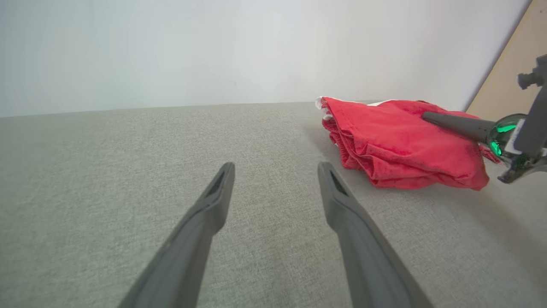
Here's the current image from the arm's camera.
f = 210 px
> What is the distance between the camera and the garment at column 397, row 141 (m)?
Close to 0.21 meters.
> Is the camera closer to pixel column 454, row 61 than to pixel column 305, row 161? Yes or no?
No.
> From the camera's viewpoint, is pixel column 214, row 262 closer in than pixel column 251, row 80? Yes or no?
Yes.
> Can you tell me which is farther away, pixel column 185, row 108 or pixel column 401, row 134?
Pixel column 185, row 108 is the more distant one.
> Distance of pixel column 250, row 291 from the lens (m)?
0.13 meters or so.
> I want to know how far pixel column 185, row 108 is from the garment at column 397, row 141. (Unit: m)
Roughly 0.30 meters in a straight line.
